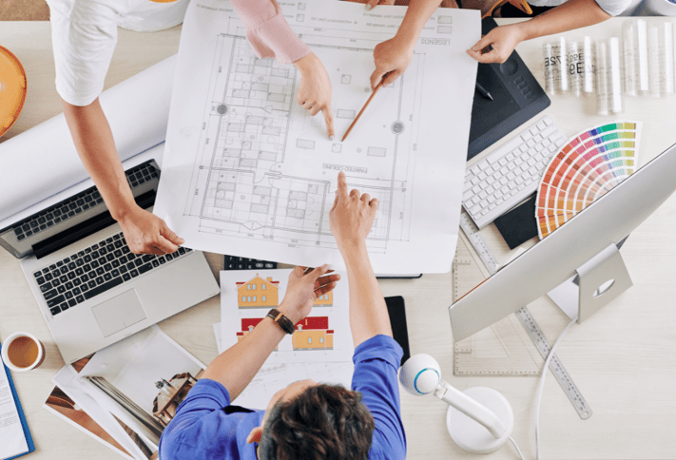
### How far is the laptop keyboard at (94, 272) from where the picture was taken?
112.9 cm

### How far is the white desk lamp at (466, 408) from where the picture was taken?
97.5 cm

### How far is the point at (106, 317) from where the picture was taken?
112.2 cm

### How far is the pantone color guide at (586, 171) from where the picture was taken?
115.4 cm

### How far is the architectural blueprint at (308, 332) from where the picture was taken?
112.6 cm

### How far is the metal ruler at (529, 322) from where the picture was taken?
114.3 cm

